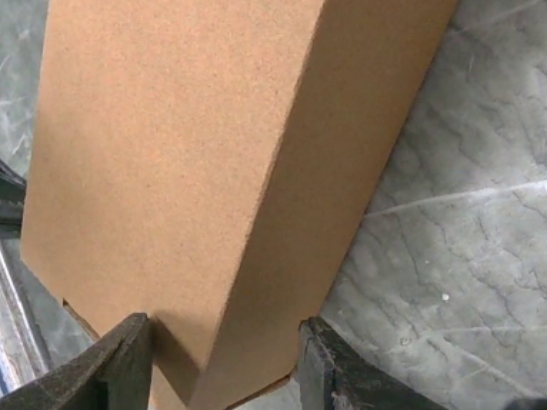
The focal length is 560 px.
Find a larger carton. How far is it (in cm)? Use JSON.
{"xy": [234, 62], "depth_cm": 11.4}
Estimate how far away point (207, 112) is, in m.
0.12
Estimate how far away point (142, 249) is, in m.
0.15
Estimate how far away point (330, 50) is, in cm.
10.7
